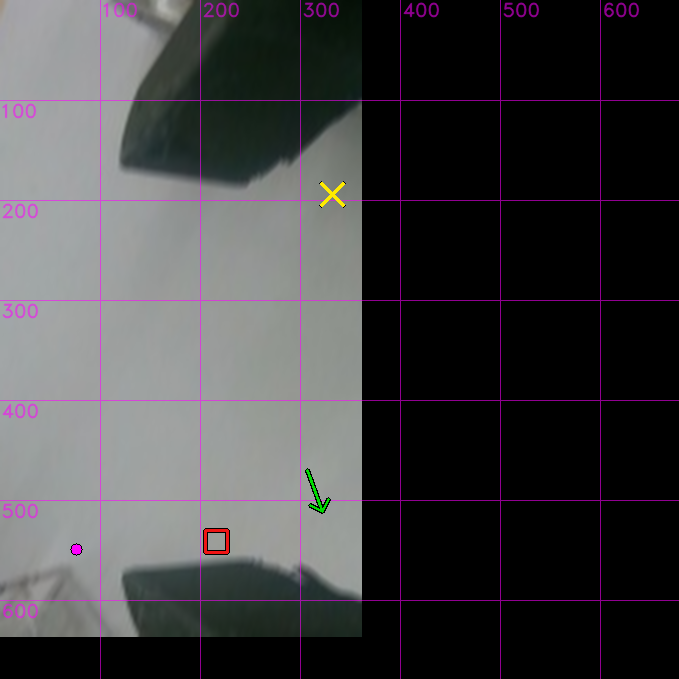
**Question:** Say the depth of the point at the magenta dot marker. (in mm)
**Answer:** 277 mm.

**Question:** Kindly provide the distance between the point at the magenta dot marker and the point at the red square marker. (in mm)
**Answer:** 84 mm.

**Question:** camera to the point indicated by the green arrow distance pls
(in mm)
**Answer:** 206 mm.

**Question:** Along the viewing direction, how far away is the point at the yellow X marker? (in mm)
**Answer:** 214 mm.

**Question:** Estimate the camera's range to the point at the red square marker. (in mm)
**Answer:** 231 mm.

